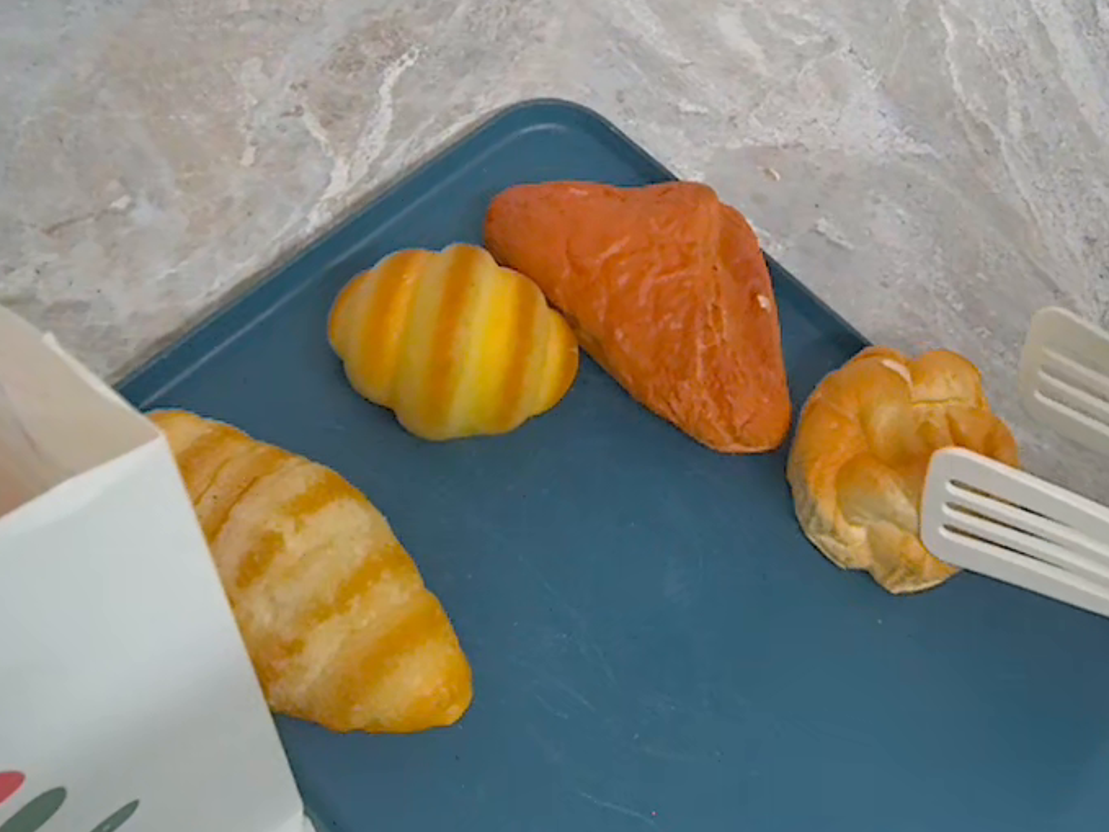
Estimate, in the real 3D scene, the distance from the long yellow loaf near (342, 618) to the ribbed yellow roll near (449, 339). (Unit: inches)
In the real scene, the long yellow loaf near (342, 618) and the ribbed yellow roll near (449, 339) are separated by 3.7 in, point to point.
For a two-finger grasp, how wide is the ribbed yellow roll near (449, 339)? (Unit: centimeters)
The width of the ribbed yellow roll near (449, 339) is 6.7 cm.
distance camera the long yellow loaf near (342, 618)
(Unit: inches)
Seen from the camera, the long yellow loaf near (342, 618) lies at a depth of 13.2 in.
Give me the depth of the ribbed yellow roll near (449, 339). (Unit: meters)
The distance from the camera to the ribbed yellow roll near (449, 339) is 0.385 m.
